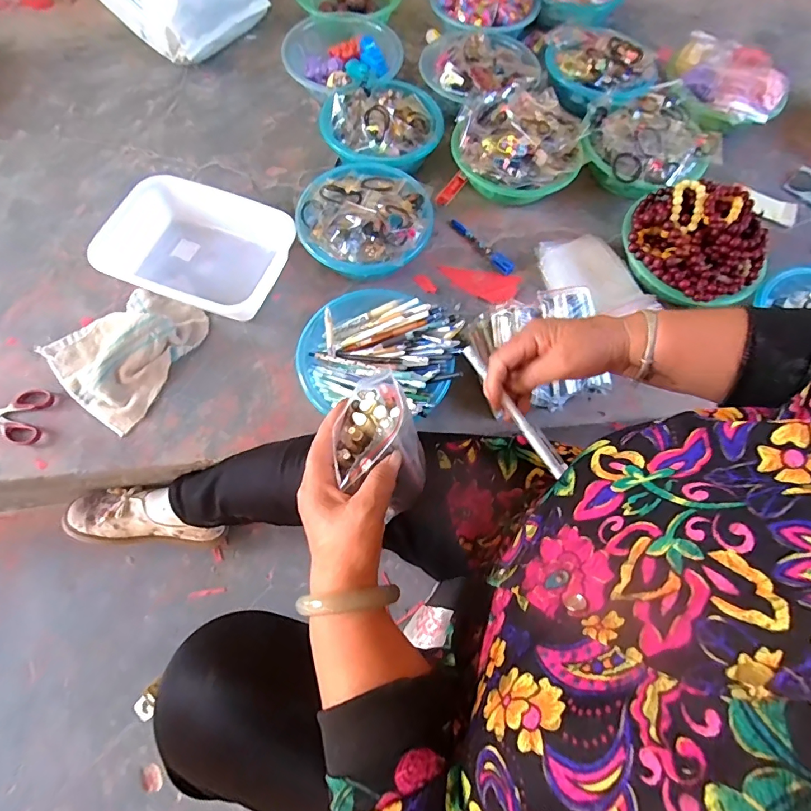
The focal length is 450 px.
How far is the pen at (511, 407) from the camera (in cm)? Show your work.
Edge pixels: (467, 346), (562, 474)
True size across the view ≈ 14.5 cm
Size in the image = √((562 - 467)² + (474 - 346)²) = 159 px
Distance from the camera = focal length × true size / size in the image = 450 × 14.5 / 159 = 41.0 cm
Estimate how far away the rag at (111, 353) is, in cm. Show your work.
Edge pixels: (192, 306), (101, 423)
True size across the view ≈ 23.1 cm
Size in the image = √((192 - 101)² + (423 - 306)²) = 148 px
Distance from the camera = focal length × true size / size in the image = 450 × 23.1 / 148 = 70.2 cm
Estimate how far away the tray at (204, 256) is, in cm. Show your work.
Edge pixels: (112, 213), (281, 272)
True size across the view ≈ 30.0 cm
Size in the image = √((281 - 112)² + (272 - 213)²) = 179 px
Distance from the camera = focal length × true size / size in the image = 450 × 30.0 / 179 = 75.4 cm
